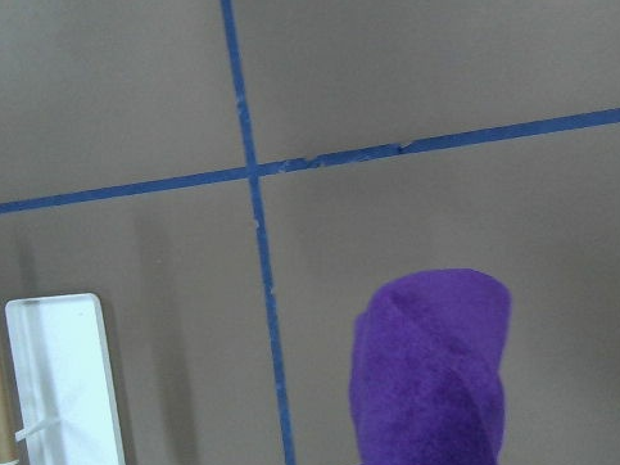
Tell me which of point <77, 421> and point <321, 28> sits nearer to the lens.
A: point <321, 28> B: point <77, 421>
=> A
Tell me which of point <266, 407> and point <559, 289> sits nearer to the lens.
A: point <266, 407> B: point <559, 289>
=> B
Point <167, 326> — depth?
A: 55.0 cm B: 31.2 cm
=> A
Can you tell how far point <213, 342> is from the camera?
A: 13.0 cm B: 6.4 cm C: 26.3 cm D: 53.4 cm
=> D
